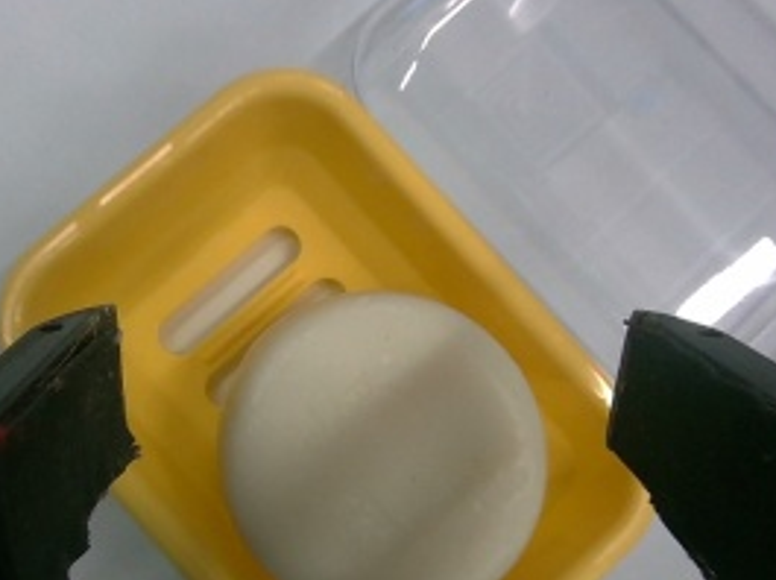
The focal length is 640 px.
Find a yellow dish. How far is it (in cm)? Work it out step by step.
Position in the image: (115, 250)
Edges: (164, 552), (499, 260)
Apparent size = √((499 − 164)² + (552 − 260)²) = 444 px
Physical size ≈ 9.4 cm
Depth = focal length × physical size ÷ apparent size = 640 × 9.4 ÷ 444 = 13.5 cm
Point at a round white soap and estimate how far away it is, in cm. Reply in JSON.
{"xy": [385, 473], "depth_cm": 11.6}
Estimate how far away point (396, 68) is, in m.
0.175
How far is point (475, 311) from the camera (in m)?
0.152
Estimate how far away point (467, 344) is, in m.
0.119
